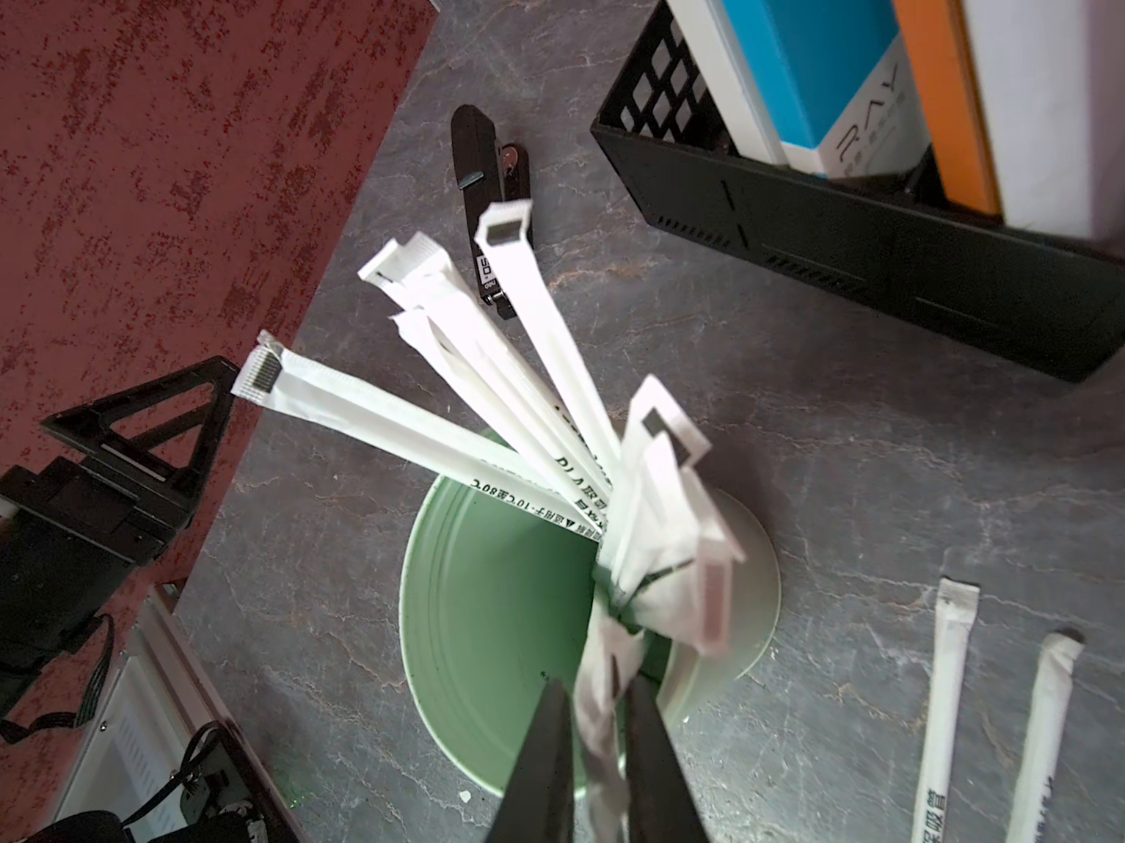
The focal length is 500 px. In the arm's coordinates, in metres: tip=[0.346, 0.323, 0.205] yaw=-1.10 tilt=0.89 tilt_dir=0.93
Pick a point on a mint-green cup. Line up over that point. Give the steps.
Mint-green cup: at (495, 579)
Going straight down, the gripper lands at: (778, 644)
Gap right in the image: about -0.091 m
Gap up in the image: about 0.027 m
Image right, in the arm's axes = (cos(yaw), sin(yaw)) = (cos(-1.10), sin(-1.10)) = (0.454, -0.891)
Image up, in the arm's axes = (-sin(yaw), cos(yaw)) = (0.891, 0.454)
Move = gap right * image right + gap up * image up = -0.091 * (0.454, -0.891) + 0.027 * (0.891, 0.454) = (-0.017, 0.093) m
New position = tip + move = (0.346, 0.323) + (-0.017, 0.093) = (0.329, 0.416) m
Distance to move = sqrt((-0.017)^2 + 0.093^2) = 0.095 m
Already lined up (within 0.02 m)? 0.095 >= 0.02, so no
